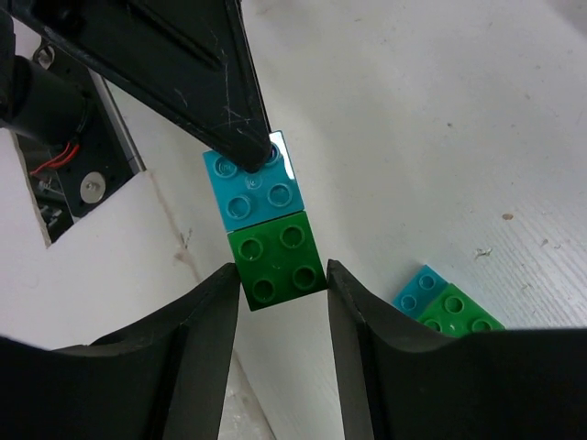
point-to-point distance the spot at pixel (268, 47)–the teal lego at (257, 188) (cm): 21
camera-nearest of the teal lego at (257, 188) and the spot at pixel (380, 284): teal lego at (257, 188)
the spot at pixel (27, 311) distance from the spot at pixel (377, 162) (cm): 35
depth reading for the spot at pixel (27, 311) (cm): 34
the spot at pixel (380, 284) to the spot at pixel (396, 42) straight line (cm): 17
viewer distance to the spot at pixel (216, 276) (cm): 13
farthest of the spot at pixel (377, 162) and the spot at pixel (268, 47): spot at pixel (268, 47)
